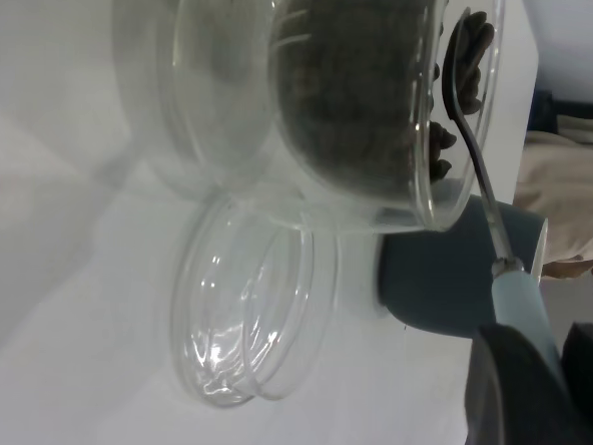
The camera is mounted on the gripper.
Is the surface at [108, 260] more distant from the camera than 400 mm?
No

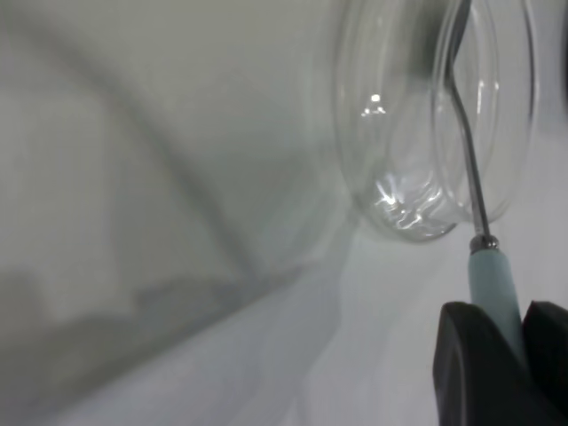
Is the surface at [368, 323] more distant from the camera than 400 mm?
No

